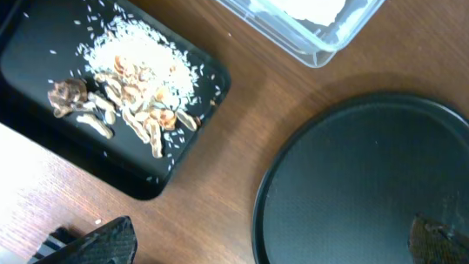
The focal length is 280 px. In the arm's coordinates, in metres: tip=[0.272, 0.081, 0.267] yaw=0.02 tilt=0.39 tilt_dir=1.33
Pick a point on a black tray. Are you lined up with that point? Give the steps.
Black tray: at (389, 159)
Going straight down, the gripper lands at: (252, 138)
Offset right in the image ≈ 0.190 m
Offset up in the image ≈ -0.030 m
Image right, in the arm's axes = (cos(yaw), sin(yaw)) = (cos(0.02), sin(0.02)) = (1.000, 0.020)
Image up, in the arm's axes = (-sin(yaw), cos(yaw)) = (-0.020, 1.000)
Move = offset right × image right + offset up × image up = 0.190 × (1.000, 0.020) + (-0.030) × (-0.020, 1.000) = (0.191, -0.026) m
New position = tip + move = (0.272, 0.081) + (0.191, -0.026) = (0.463, 0.055) m
Length of the move = √(0.191² + (-0.026)²) = 0.193 m
Lined up (within 0.02 m)? 0.193 ≥ 0.02, so no
